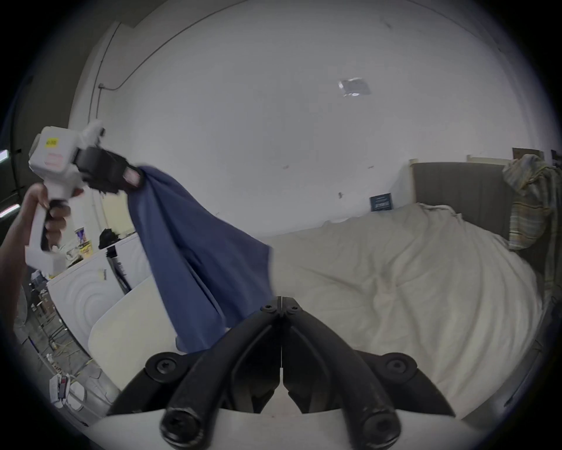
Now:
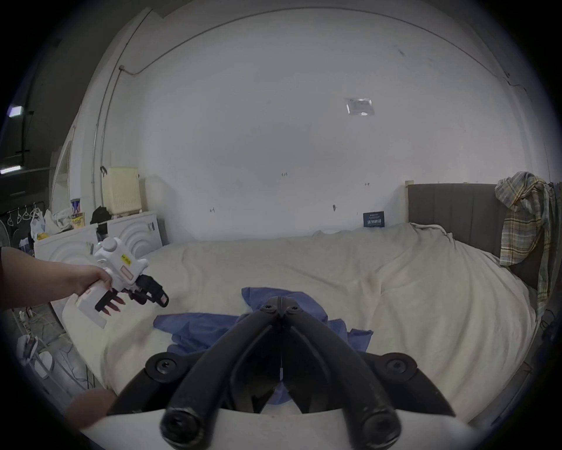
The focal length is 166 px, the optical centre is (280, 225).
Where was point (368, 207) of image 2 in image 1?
[374, 191]
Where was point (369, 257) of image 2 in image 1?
[381, 248]
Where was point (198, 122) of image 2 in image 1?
[189, 126]
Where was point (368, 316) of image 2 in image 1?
[383, 314]
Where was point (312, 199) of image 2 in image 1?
[316, 189]
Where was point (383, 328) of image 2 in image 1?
[398, 326]
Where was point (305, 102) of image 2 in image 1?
[296, 90]
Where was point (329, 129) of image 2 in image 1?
[325, 114]
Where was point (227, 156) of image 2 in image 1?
[224, 156]
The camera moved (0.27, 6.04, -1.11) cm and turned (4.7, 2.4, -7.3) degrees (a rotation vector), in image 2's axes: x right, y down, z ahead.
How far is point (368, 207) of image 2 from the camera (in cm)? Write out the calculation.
Same point in image 1: (374, 191)
Lens distortion: too large to triangulate
Estimated depth ~ 114.5 cm
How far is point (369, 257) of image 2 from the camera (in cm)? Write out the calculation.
Same point in image 1: (381, 248)
Lens distortion: too large to triangulate
Estimated depth ~ 61.0 cm
